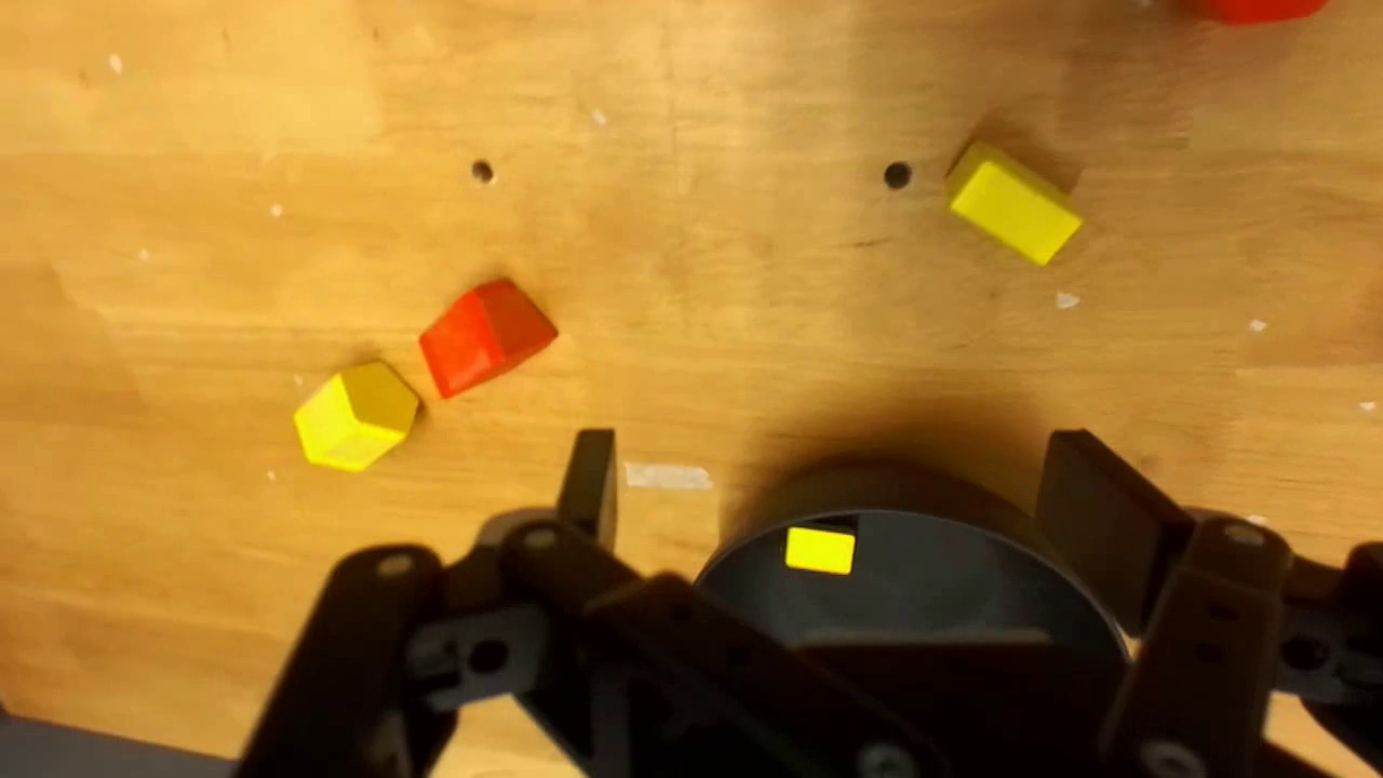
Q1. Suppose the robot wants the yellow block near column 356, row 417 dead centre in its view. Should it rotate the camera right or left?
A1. left

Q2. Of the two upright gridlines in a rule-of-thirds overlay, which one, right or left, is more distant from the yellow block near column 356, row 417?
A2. right

